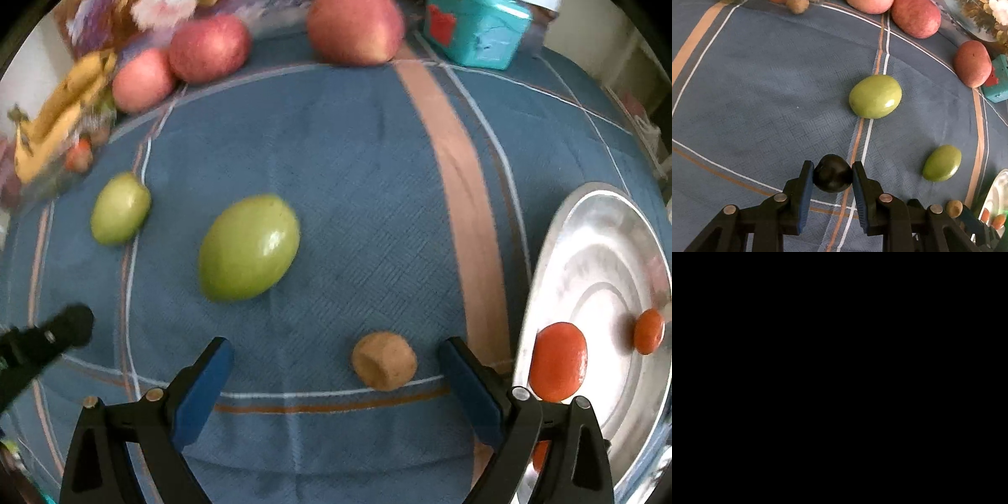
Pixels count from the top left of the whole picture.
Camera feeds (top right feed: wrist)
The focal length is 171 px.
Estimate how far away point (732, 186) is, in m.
0.123
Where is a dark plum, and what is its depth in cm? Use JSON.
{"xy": [832, 177], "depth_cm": 10.9}
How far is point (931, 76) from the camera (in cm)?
19.9
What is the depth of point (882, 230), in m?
0.062
